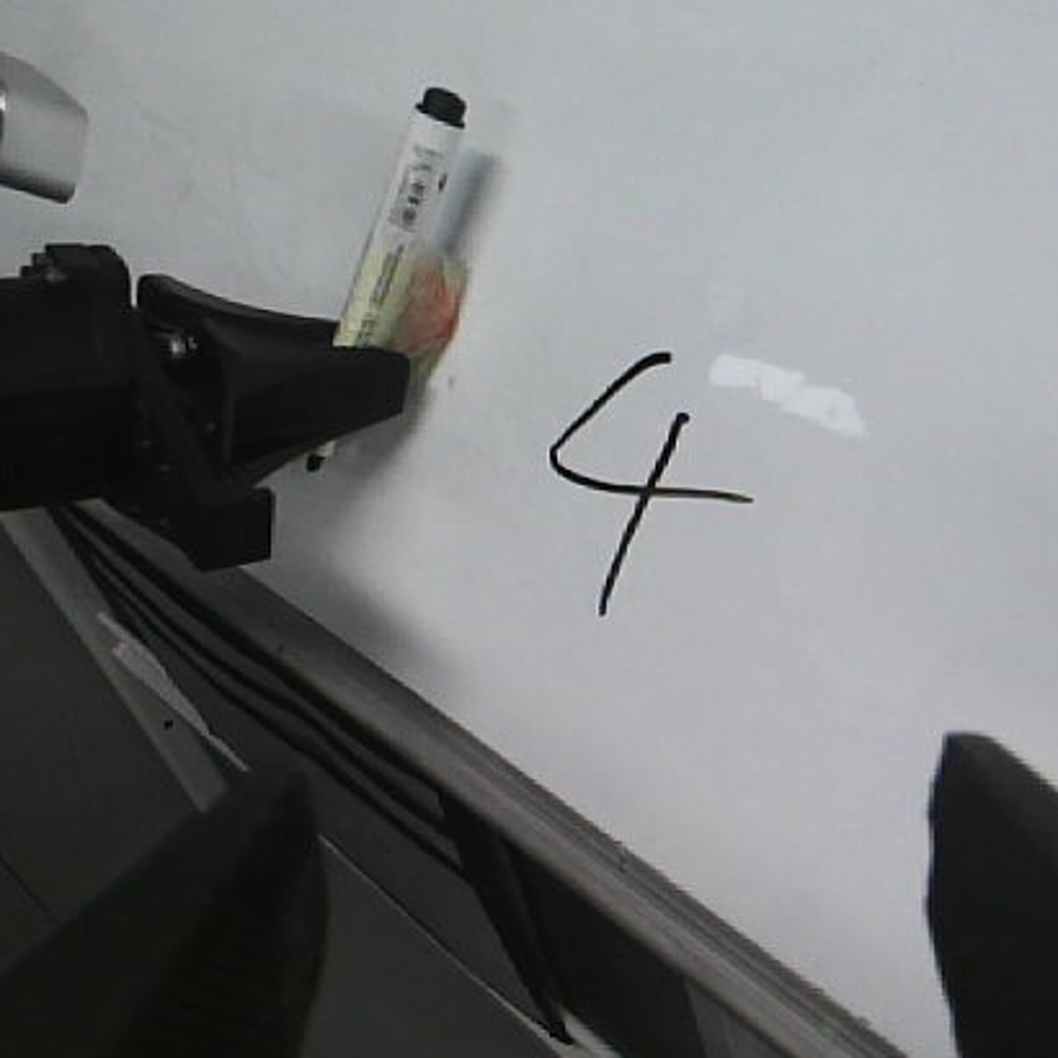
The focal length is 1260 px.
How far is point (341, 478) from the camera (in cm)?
45.2
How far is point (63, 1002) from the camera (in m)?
0.07
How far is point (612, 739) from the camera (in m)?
0.37
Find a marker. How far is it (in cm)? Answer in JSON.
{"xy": [383, 285], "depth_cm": 39.1}
